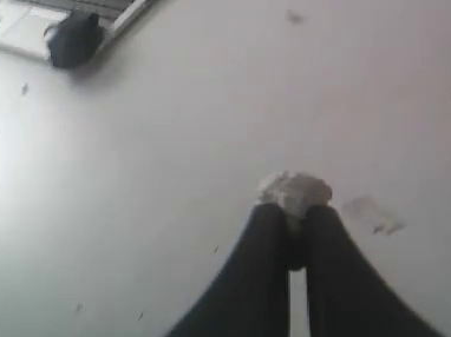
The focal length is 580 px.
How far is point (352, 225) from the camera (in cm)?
46.4
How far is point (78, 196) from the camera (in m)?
0.563
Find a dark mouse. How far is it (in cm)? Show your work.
Pixel: (76, 39)
Opposite edges: (50, 52), (100, 27)
Size in pixels = √((100 − 50)² + (52 − 27)²) = 56 px
Actual size ≈ 6.7 cm
Depth = focal length × actual size / size in pixels = 580 × 6.7 / 56 = 69.4 cm
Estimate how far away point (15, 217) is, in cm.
56.8
